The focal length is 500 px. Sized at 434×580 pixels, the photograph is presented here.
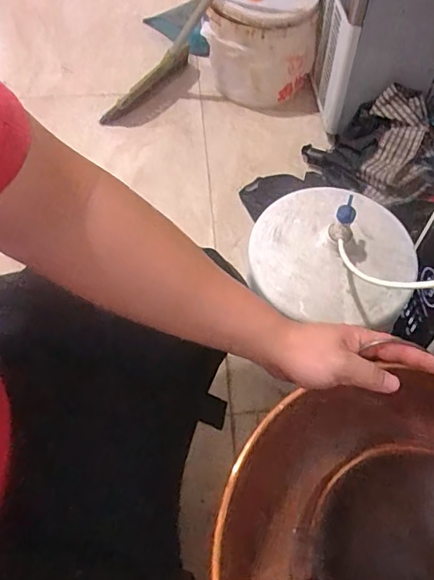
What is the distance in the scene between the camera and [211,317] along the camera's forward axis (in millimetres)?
446

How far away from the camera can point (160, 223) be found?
16.89 inches

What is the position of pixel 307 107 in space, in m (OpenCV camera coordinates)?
(0.229, -0.461, 1.232)

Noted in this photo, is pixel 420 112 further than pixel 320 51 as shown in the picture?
No

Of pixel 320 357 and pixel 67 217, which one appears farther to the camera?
pixel 320 357

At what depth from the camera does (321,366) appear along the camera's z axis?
45.1 cm

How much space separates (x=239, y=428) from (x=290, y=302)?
323mm

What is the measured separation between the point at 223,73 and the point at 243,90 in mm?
61

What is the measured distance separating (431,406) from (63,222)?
382 millimetres

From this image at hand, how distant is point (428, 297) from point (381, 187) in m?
0.354

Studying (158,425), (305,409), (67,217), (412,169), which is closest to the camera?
(67,217)

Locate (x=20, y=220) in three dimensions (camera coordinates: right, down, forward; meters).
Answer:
(-0.139, -0.050, 0.367)

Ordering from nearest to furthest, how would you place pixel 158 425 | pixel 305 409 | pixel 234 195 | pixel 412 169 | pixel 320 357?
pixel 320 357 < pixel 305 409 < pixel 158 425 < pixel 412 169 < pixel 234 195

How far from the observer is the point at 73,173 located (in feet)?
1.226

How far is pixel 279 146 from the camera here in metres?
1.196

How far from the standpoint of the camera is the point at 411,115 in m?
1.016

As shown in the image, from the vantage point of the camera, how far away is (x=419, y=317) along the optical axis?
745 millimetres

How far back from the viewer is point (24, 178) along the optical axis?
347 mm

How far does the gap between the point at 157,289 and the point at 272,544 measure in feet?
0.833

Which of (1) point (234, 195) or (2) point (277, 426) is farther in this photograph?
(1) point (234, 195)

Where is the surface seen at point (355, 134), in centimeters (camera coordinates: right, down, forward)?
(31.0, -34.7, 108.3)

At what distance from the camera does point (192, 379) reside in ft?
1.872

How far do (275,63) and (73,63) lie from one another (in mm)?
588
